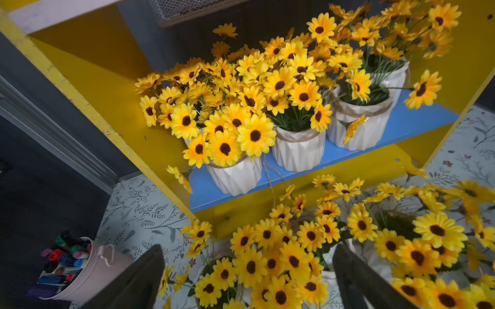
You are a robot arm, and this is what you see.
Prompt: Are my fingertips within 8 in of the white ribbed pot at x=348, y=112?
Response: No.

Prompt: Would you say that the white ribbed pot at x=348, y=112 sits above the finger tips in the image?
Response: Yes.

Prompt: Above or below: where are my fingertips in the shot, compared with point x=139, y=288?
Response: Above.

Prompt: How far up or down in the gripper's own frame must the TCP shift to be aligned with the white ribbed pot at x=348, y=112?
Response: Up: 1.0 in.

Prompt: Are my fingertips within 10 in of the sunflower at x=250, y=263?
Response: Yes.

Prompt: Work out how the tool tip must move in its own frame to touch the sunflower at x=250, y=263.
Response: Right: 0.1 in / down: 4.1 in / forward: 2.4 in.

